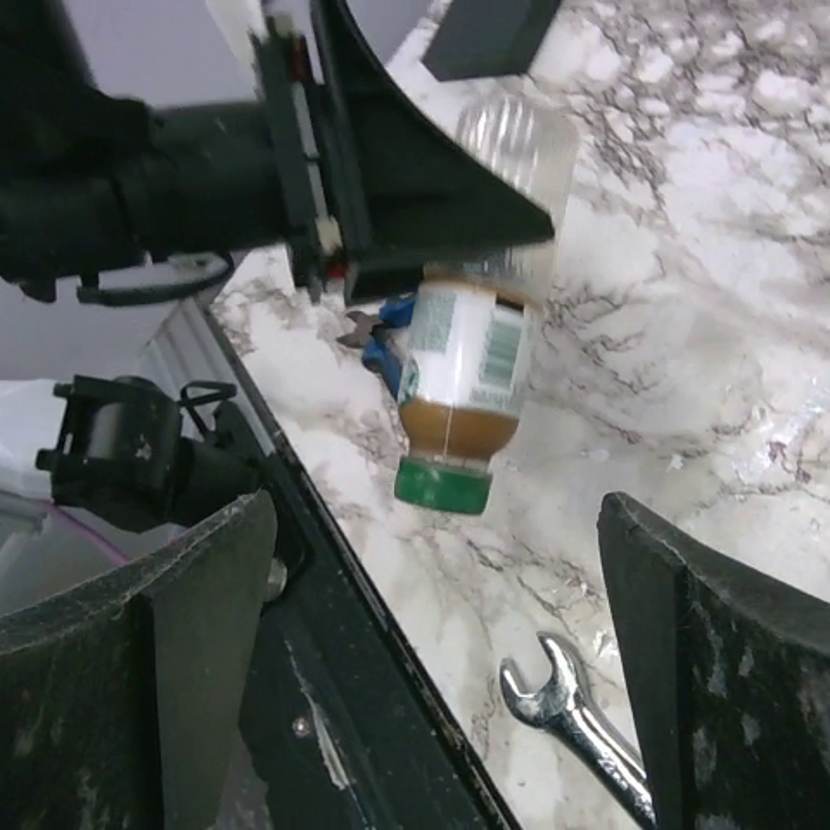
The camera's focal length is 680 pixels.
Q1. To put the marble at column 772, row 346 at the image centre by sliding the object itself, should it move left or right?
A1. left

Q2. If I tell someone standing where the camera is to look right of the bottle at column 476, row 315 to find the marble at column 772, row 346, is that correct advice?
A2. yes

